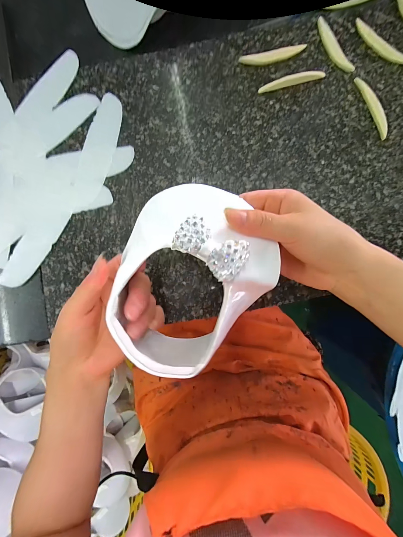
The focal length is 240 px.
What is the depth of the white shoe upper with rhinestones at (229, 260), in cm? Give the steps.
Edges: (249, 204), (122, 351)
Real size ≈ 16.5 cm
Size in the image = √((249 - 122)² + (351 - 204)²) = 194 px
Distance = focal length · real size / size in the image = 240 · 16.5 / 194 = 20.4 cm
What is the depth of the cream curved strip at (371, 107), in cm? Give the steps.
Edges: (355, 77), (384, 140)
Real size ≈ 8.3 cm
Size in the image = √((384 - 355)² + (140 - 77)²) = 69 px
Distance = focal length · real size / size in the image = 240 · 8.3 / 69 = 28.9 cm
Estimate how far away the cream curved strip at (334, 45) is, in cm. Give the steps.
Edges: (317, 19), (350, 73)
Real size ≈ 7.7 cm
Size in the image = √((350 - 317)² + (73 - 19)²) = 63 px
Distance = focal length · real size / size in the image = 240 · 7.7 / 63 = 29.3 cm
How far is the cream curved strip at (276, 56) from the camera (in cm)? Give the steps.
Edges: (238, 62), (306, 47)
Real size ≈ 8.6 cm
Size in the image = √((306 - 238)² + (62 - 47)²) = 70 px
Distance = focal length · real size / size in the image = 240 · 8.6 / 70 = 29.5 cm
